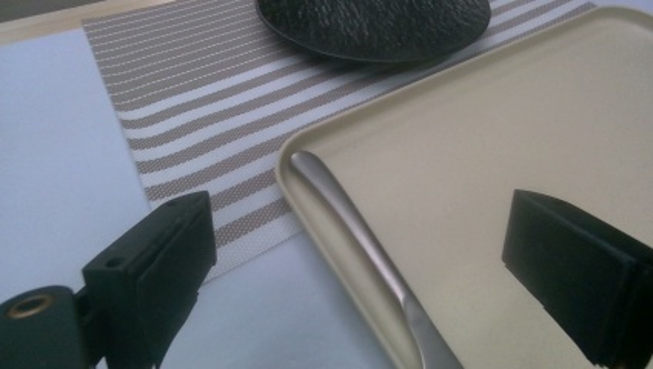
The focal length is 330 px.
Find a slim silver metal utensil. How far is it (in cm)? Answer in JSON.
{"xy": [307, 166], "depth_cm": 19.8}
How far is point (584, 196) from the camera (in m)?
0.197
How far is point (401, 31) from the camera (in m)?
0.288
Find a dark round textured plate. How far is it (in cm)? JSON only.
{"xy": [375, 31], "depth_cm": 28.7}
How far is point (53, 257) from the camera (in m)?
0.164
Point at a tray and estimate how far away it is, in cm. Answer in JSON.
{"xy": [529, 119], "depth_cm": 23.5}
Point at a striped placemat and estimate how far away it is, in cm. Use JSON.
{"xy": [216, 91], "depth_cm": 25.0}
